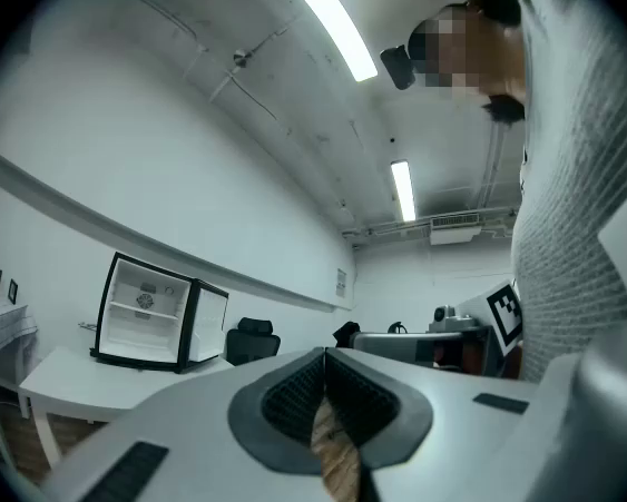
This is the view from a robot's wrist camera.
i need the depth for the spot at pixel [255, 266]
(1) 7.69 m
(2) 4.73 m
(3) 2.91 m
(4) 1.79 m
4
i need the depth for the spot at pixel [329, 304]
(1) 7.33 m
(2) 3.05 m
(3) 11.36 m
(4) 4.73 m
2
i need the depth for the spot at pixel [443, 272]
(1) 2.95 m
(2) 4.93 m
1
i need the depth for the spot at pixel [403, 348]
(1) 0.95 m
(2) 0.12 m
(3) 0.47 m
(4) 0.24 m
2
